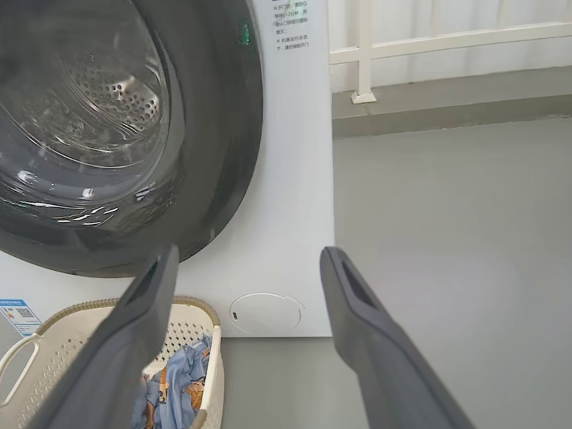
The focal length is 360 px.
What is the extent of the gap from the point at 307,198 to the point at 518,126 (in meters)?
0.971

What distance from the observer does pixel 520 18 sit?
110.6cm

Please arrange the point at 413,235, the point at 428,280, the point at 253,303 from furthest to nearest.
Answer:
the point at 413,235 > the point at 428,280 > the point at 253,303

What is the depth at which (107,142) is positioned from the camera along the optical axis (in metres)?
0.424

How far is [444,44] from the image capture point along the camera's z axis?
3.715ft

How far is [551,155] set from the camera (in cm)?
96.1

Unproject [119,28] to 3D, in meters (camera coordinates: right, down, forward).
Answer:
(-0.170, -0.191, 0.342)

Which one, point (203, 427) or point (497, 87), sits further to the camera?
point (497, 87)

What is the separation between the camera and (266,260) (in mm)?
473

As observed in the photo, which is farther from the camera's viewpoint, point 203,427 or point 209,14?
point 203,427

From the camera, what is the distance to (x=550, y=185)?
2.827ft

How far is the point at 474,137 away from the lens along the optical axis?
1079 mm

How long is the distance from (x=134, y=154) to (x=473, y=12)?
3.754 feet

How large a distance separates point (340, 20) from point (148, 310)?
1216 millimetres

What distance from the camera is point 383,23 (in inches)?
44.50

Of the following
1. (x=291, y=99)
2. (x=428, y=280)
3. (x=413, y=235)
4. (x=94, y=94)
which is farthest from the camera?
(x=413, y=235)

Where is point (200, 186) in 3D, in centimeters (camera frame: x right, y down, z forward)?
(-8.7, -2.8, 36.0)

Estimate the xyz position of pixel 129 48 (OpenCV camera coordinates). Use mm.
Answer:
(-165, -176, 355)

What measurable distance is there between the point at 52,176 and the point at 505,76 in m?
1.386

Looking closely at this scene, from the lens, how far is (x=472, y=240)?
743 mm

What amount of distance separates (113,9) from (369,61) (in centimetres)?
94.7

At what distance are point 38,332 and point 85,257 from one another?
0.526 feet

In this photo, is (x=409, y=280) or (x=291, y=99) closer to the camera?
(x=291, y=99)
